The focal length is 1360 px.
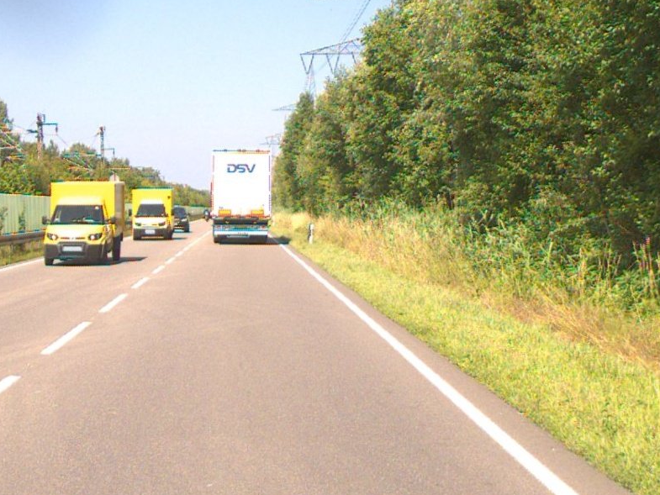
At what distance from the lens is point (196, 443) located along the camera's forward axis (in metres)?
9.07

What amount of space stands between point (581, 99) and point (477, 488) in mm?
18139

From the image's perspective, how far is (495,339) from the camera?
14955 millimetres

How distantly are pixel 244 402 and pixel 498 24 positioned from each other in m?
21.0

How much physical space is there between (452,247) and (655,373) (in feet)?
50.9

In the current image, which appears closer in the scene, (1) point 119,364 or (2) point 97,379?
(2) point 97,379

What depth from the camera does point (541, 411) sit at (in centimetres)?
1029

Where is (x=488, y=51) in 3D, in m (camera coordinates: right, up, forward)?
(3.56, 4.21, 30.77)

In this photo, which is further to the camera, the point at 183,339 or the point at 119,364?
the point at 183,339

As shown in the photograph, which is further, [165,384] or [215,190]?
[215,190]

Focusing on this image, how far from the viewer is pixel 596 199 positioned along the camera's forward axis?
83.5 ft

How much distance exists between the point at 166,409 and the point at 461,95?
2355 centimetres

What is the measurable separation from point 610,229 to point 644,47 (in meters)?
5.13

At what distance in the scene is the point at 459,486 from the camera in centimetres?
774

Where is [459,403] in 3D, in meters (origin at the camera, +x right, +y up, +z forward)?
(1.03, -1.18, 10.91)

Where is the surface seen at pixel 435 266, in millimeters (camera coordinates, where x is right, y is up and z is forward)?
(2163, -376, 28199)

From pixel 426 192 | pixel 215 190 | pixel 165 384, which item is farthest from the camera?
pixel 215 190

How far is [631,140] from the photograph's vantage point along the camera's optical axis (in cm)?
2271

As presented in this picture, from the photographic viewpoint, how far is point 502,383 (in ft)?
38.7

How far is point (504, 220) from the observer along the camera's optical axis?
1276 inches

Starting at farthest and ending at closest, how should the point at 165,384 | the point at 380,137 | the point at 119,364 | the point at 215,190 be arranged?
the point at 215,190 > the point at 380,137 > the point at 119,364 > the point at 165,384

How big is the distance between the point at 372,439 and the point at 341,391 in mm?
2453

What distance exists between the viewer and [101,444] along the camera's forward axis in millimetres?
8920
